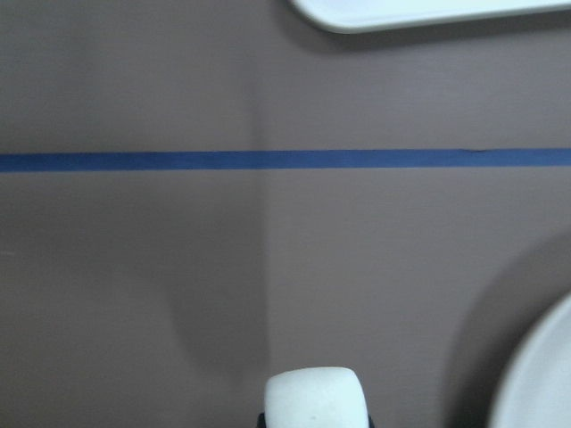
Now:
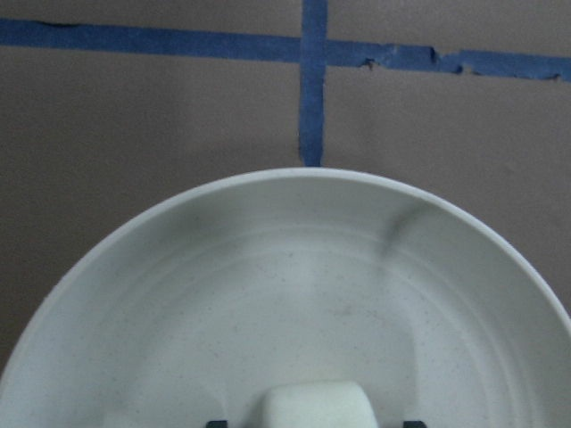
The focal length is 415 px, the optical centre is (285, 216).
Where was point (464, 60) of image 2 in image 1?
out of view
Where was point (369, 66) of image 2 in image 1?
out of view
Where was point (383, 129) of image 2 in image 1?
out of view
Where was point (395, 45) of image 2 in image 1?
out of view
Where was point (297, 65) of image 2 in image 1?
out of view
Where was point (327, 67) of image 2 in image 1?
out of view
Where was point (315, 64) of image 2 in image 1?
out of view
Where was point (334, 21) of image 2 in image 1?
out of view
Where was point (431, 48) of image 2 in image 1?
out of view
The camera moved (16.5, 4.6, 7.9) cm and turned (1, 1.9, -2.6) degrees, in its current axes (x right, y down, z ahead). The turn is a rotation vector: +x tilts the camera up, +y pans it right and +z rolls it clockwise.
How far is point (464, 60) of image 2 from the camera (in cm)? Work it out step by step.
Match in image 1: out of view, so can't triangulate
Depth ~ 16.3 cm
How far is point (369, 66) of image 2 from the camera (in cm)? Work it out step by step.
Match in image 1: out of view, so can't triangulate
Depth ~ 16.1 cm
